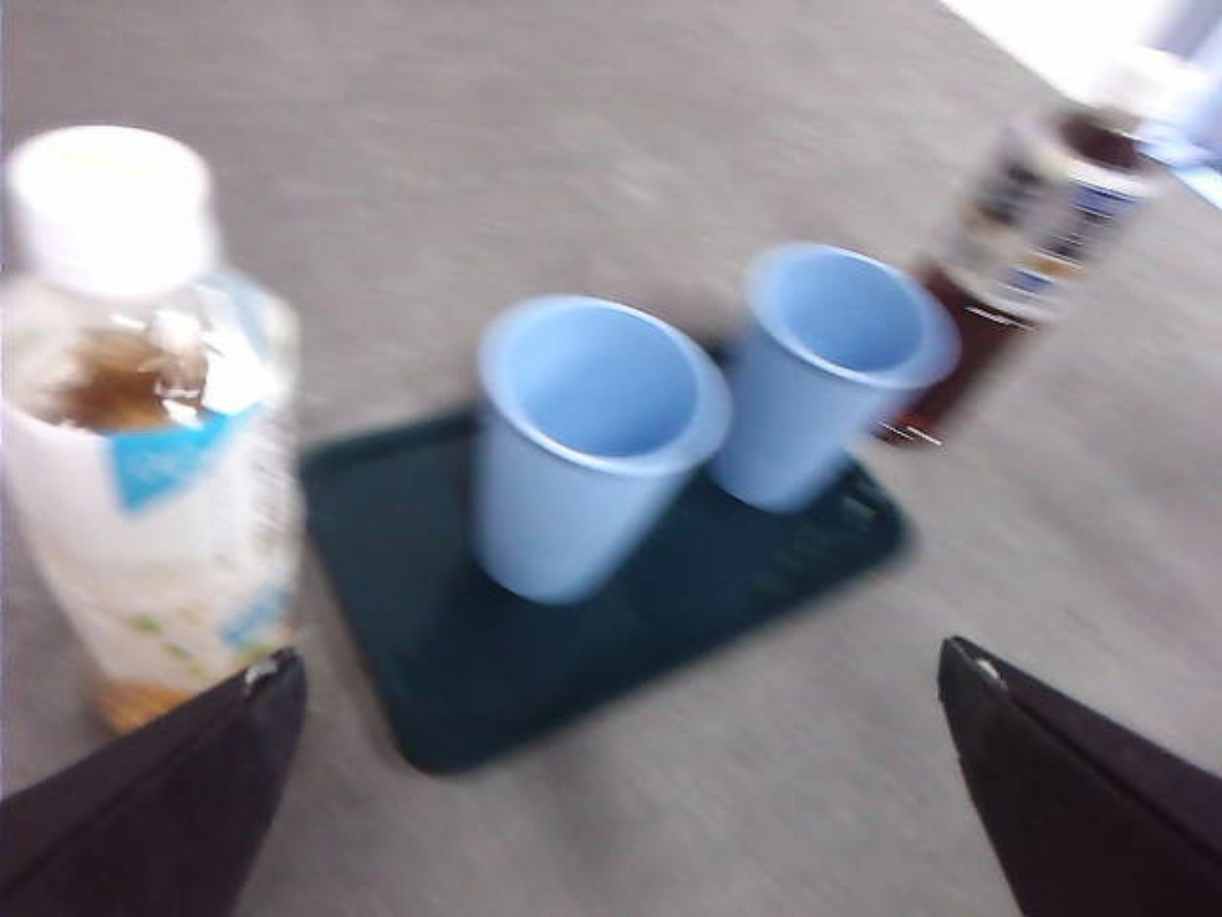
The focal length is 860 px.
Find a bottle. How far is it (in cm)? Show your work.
Pixel: (1072, 172)
Edge pixels: (970, 197), (1076, 282)
Apparent span = sqrt((1076 - 970)**2 + (282 - 197)**2) = 136 px
Physical span ~ 6.0 cm
Distance from the camera = focal length * physical span / apparent span = 860 * 6.0 / 136 = 37.9 cm
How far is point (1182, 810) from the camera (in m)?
0.077
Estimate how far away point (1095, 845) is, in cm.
8.7
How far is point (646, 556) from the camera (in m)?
0.392
